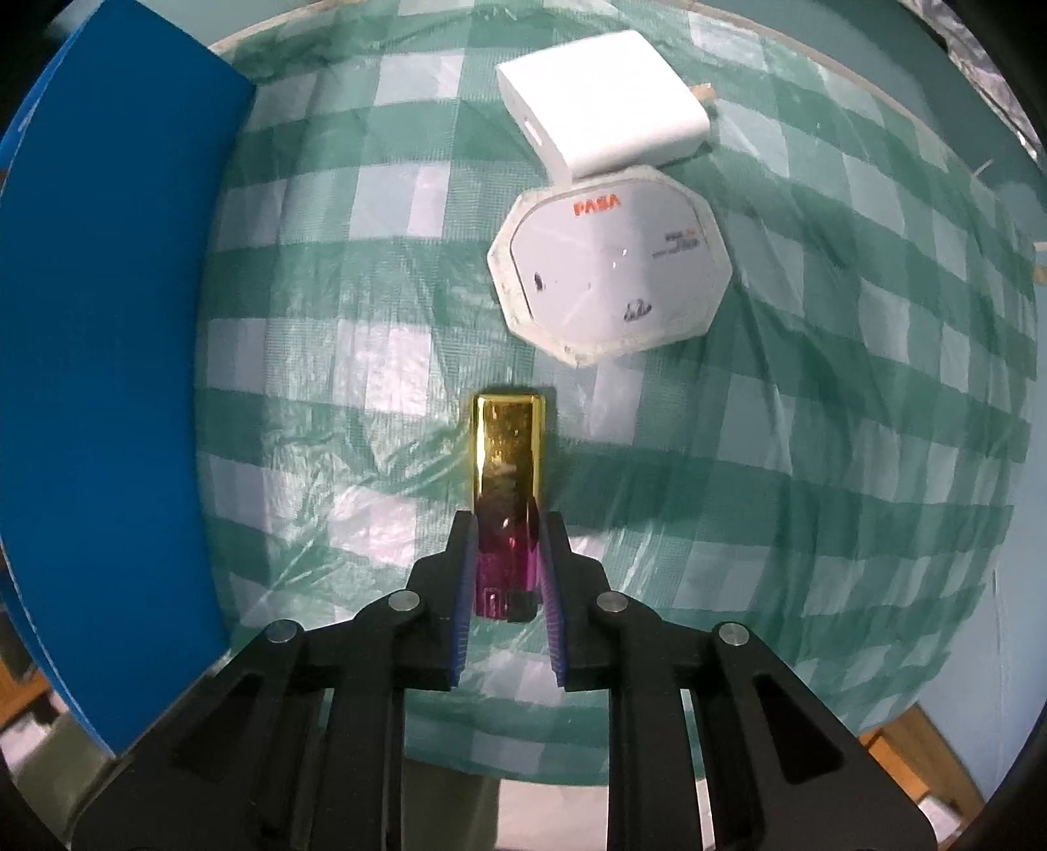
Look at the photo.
How do I get the gold-and-magenta lighter at x=507, y=423 to the location of the white charger block at x=597, y=105? Answer in camera directions: left/right, up/down, forward/back.

0.025 m right, 0.090 m up, 0.031 m back

Given a maximum jaw aperture of 0.009 m, is the gold-and-magenta lighter too wide to be grasped between the jaws? Yes or no?

Yes

